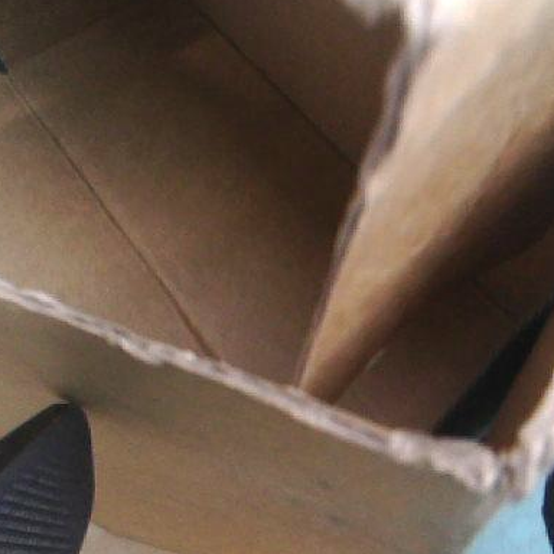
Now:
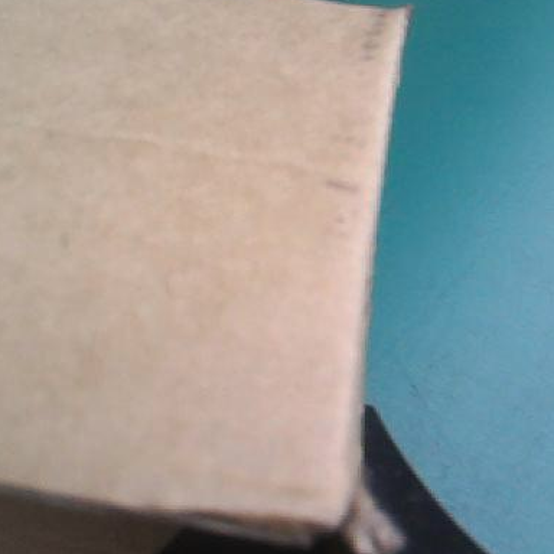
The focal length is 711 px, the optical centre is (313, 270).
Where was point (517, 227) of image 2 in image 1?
out of view
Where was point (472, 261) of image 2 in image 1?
out of view
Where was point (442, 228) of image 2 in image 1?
out of view
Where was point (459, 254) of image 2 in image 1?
out of view
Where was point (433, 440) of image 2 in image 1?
out of view
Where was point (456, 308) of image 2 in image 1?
out of view
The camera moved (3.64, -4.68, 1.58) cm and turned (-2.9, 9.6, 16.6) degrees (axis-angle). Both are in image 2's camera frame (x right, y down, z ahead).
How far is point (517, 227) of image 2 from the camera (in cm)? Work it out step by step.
Match in image 1: out of view, so can't triangulate
Estimated depth ≈ 30.7 cm
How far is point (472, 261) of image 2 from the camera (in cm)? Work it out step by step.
Match in image 1: out of view, so can't triangulate
Estimated depth ≈ 29.8 cm
